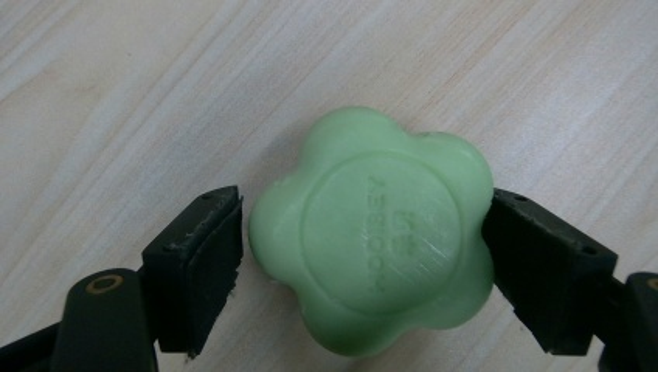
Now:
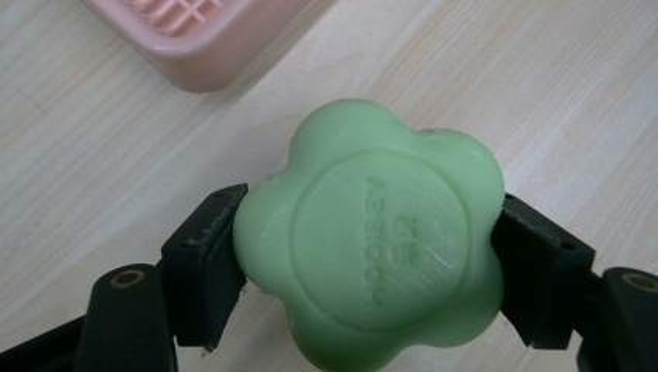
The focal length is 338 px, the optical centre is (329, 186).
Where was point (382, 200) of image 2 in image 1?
moved
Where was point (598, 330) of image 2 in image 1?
on the gripper
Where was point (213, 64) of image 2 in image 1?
out of view
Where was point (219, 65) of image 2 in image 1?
out of view
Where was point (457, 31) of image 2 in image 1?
out of view
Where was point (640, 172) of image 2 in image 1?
out of view
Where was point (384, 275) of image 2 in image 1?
moved
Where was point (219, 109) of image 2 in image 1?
out of view
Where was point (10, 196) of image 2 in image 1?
out of view
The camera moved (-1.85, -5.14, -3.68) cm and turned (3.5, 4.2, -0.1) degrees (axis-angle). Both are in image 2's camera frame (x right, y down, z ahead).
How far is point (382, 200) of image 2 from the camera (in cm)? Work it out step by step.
Match in image 1: it moved, so can't triangulate
Depth by eye ≈ 7.1 cm
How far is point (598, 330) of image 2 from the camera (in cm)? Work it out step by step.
Match in image 1: it moves with the camera, so can't triangulate
Depth by eye ≈ 6.4 cm
